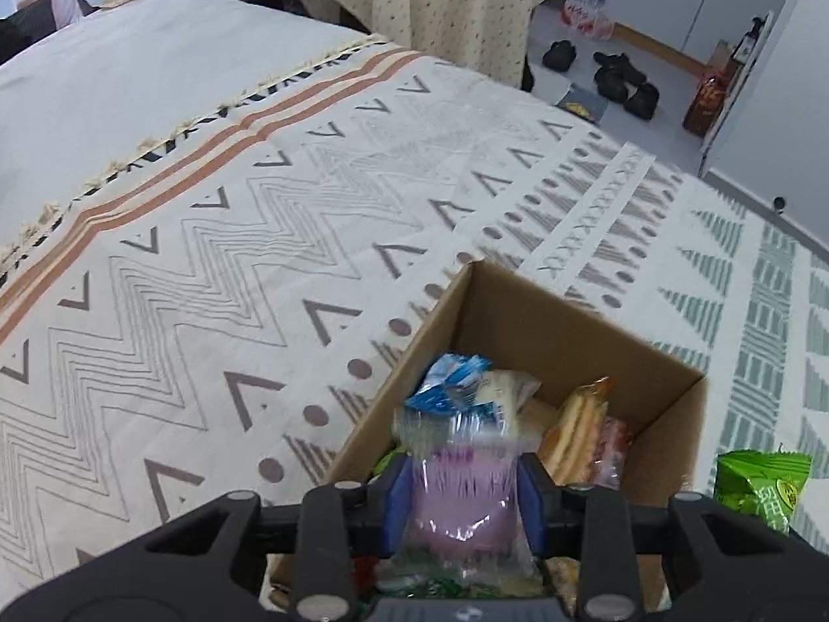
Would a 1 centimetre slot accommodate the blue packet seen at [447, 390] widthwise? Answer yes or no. No
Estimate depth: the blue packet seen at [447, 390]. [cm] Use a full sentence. The blue packet seen at [447, 390] lies at roughly 26.3 centimetres from the camera.
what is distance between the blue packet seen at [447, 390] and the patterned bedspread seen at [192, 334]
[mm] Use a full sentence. The straight-line distance between the blue packet seen at [447, 390] and the patterned bedspread seen at [192, 334] is 207 millimetres.
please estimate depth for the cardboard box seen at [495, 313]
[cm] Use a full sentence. The range from the camera to the cardboard box seen at [495, 313] is 29.3 centimetres.
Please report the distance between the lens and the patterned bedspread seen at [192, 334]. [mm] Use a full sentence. The z-distance from the camera to the patterned bedspread seen at [192, 334] is 325 millimetres.
